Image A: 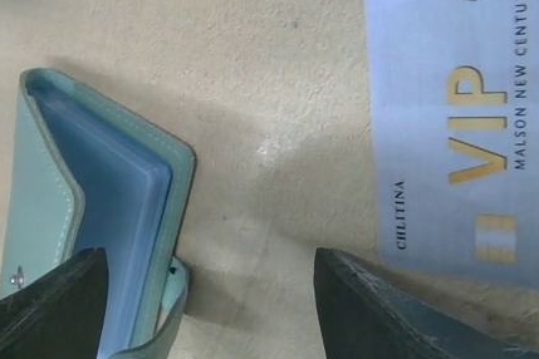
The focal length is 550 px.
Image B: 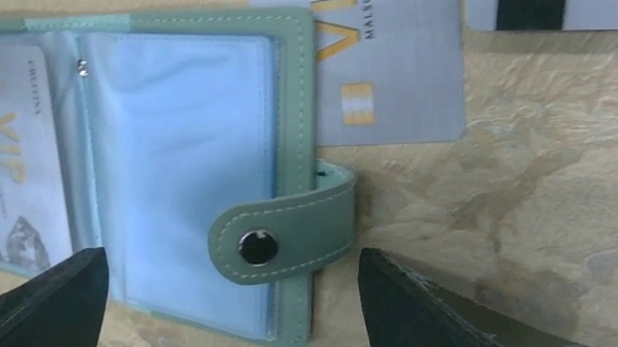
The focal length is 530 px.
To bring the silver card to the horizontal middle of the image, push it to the right.
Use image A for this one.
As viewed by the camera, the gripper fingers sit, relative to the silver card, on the left.
